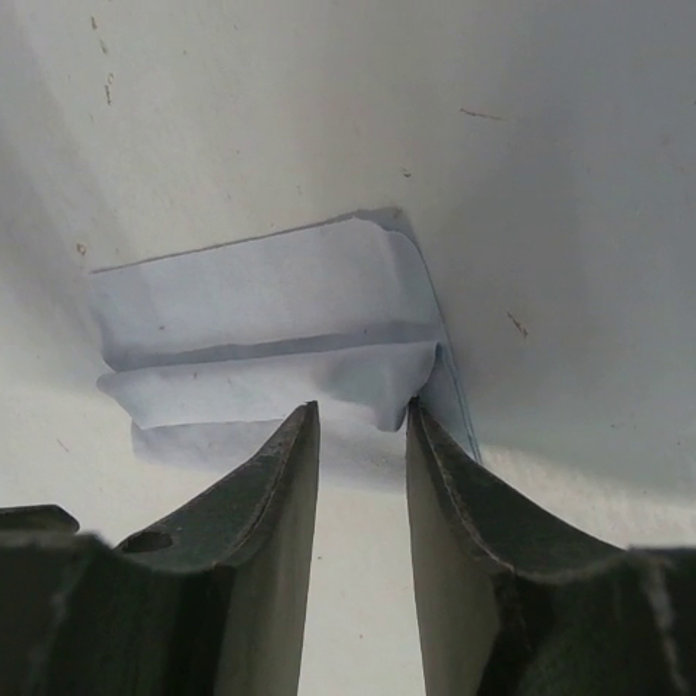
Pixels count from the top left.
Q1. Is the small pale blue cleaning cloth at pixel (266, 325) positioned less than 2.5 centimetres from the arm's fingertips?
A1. no

